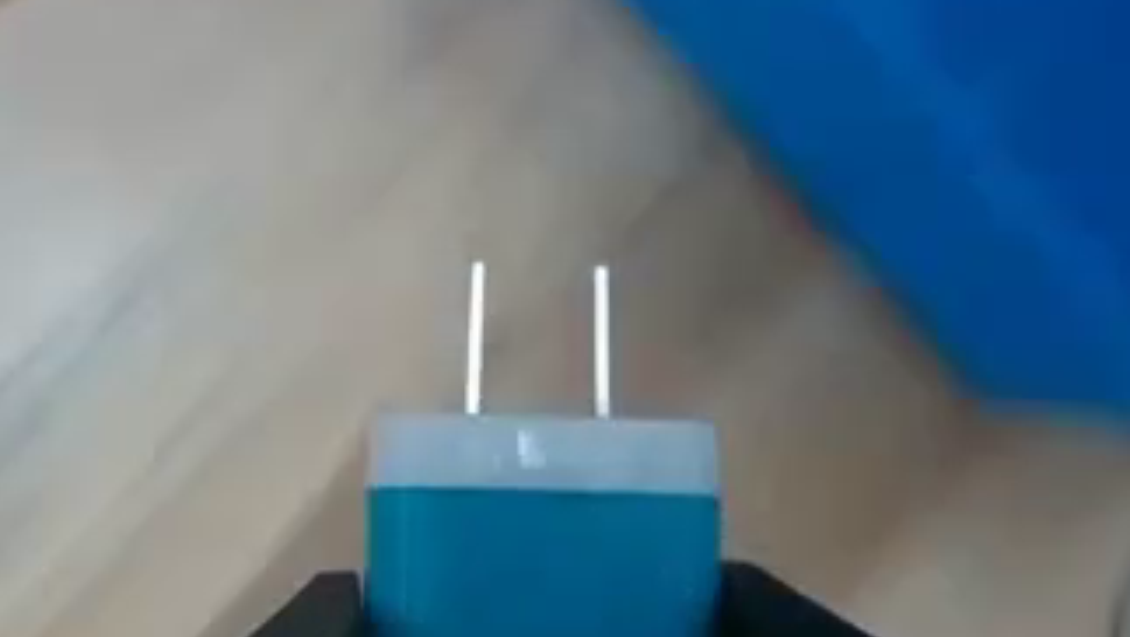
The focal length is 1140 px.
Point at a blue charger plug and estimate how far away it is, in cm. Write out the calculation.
Position in the image: (547, 516)
Edges: (369, 561), (719, 571)
Span in the image = √((719 - 369)² + (571 - 561)²) = 350 px
Real span ≈ 2.9 cm
Distance = focal length × real span / span in the image = 1140 × 2.9 / 350 = 9.4 cm
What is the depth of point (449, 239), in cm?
19.3
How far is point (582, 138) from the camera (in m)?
0.198
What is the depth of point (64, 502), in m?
0.180
